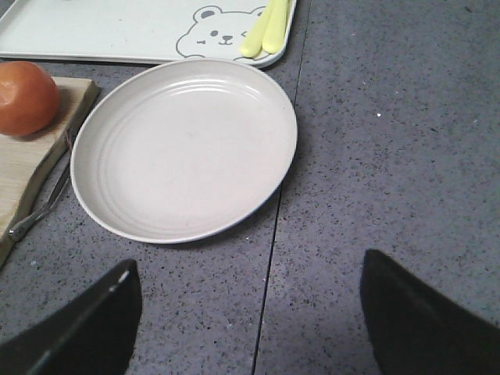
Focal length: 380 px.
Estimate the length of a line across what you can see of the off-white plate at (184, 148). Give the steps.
Actual size ≈ 19.0 cm
Edge pixels: (80, 202), (288, 98)
Apparent size = √((288 - 80)² + (202 - 98)²) = 233 px
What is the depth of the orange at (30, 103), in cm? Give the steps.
Actual size ≈ 6.6 cm
Edge pixels: (30, 62), (30, 134)
Apparent size = 134 - 62 = 72 px
Depth = focal length × actual size / apparent size = 380 × 6.6 / 72 = 34.8 cm
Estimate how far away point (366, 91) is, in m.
0.356
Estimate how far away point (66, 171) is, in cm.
35.5
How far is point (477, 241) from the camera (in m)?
0.265
